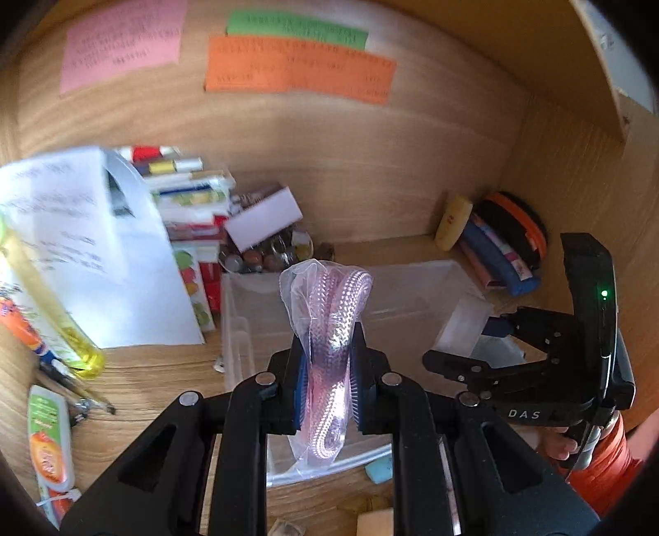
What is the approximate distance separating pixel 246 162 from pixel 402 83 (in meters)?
0.212

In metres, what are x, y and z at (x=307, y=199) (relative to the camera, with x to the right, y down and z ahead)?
(-0.028, -0.086, 0.316)

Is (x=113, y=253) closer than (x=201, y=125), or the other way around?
(x=113, y=253)

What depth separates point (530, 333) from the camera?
0.530 ft

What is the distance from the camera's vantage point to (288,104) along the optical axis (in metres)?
0.225

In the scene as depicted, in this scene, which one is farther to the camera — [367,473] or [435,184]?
[435,184]

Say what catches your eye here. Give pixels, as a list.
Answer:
- clear plastic bin (412, 289)
- coiled pink rope (330, 330)
- white paper sheet (82, 248)

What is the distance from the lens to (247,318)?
0.773ft

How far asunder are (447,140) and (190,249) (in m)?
0.367

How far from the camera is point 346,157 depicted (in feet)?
0.963

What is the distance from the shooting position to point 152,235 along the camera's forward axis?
5.06 inches

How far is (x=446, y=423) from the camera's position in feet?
0.199

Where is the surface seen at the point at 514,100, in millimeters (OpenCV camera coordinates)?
(334, -299, 287)

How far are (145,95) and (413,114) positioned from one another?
1.038ft

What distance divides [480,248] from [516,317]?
0.705ft

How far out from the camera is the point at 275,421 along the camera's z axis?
0.205 ft

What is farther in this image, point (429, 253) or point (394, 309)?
point (429, 253)

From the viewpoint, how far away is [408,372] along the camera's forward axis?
0.239 metres
